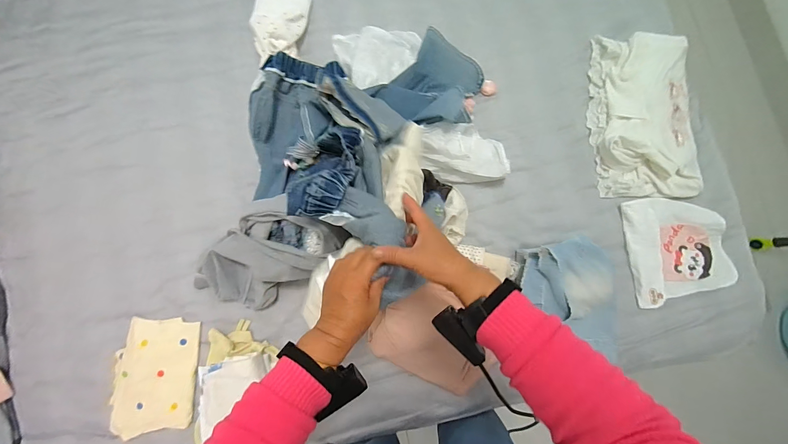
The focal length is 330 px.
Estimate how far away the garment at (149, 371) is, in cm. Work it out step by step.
Opposite edges: (139, 317), (126, 441)
Real size: about 24.1 cm
Apparent size = sqrt((139 - 126)^2 + (441 - 317)^2) = 125 px
Depth = focal length * real size / apparent size = 330 * 24.1 / 125 = 63.6 cm
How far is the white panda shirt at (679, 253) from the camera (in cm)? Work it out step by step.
Opposite edges: (635, 199), (660, 306)
Real size: about 23.3 cm
Apparent size = sqrt((660 - 635)^2 + (306 - 199)^2) = 110 px
Depth = focal length * real size / apparent size = 330 * 23.3 / 110 = 69.9 cm
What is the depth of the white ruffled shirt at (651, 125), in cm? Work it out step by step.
Opposite edges: (635, 32), (652, 196)
Real size: about 36.2 cm
Apparent size = sqrt((652 - 635)^2 + (196 - 32)^2) = 165 px
Depth = focal length * real size / apparent size = 330 * 36.2 / 165 = 72.4 cm
